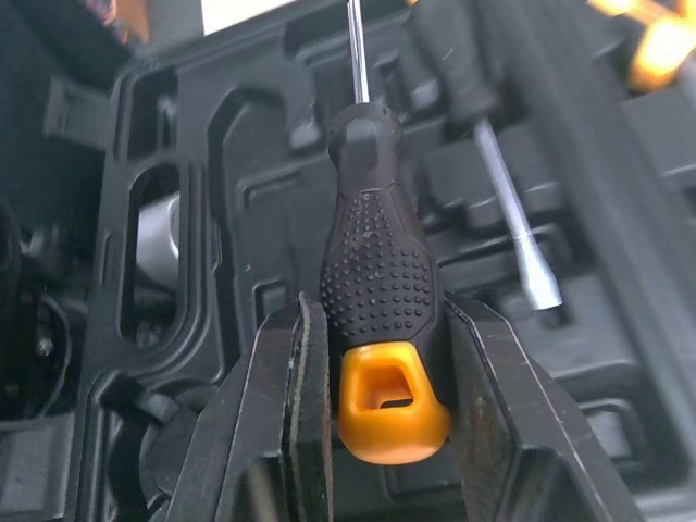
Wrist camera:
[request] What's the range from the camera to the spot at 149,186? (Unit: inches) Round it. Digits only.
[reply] 7
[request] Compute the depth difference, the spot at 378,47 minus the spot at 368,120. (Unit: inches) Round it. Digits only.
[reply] 3
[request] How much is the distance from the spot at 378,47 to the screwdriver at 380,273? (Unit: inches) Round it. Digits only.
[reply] 5
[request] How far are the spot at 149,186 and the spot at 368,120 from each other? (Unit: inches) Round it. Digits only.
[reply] 5
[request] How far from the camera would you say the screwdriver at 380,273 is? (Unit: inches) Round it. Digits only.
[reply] 3
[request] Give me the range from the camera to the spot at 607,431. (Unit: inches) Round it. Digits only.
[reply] 4
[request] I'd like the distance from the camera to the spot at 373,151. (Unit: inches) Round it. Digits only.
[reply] 4
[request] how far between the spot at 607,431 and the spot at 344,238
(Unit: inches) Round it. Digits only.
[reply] 3
